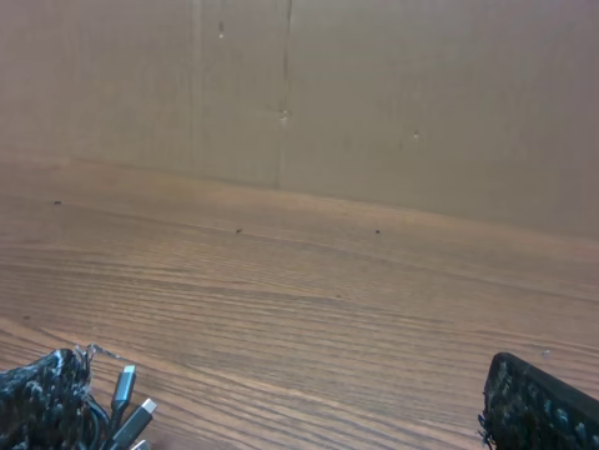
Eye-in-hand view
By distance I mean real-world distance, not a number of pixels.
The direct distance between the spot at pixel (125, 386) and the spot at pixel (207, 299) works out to 5.4 inches.
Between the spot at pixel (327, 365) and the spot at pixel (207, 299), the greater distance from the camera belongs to the spot at pixel (207, 299).
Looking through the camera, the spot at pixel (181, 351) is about 13.0 inches away.
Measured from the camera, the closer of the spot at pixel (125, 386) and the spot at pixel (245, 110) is the spot at pixel (125, 386).
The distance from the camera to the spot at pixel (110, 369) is 12.2 inches.
